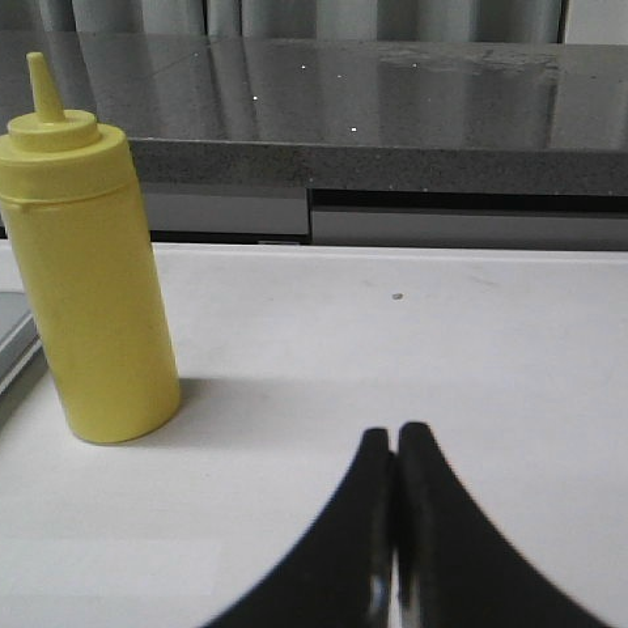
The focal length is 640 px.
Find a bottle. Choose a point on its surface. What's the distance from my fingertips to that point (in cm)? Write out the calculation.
Where the fingertips would meet: pixel (411, 475), depth ~ 11.7 cm
Bottle: pixel (68, 199), depth ~ 28.9 cm
Forward = object depth - fingertip depth = 28.9 - 11.7 = 17.2 cm
Right of the fingertips ~ -14.8 cm
Down from the fingertips ~ -7.6 cm
Distance = sqrt(forward**2 + right**2 + down**2) = sqrt(17.2**2 + (-14.8)**2 + (-7.6)**2) = 23.9 cm
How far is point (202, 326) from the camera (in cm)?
46.6
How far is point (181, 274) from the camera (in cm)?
53.6
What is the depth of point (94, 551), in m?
0.29
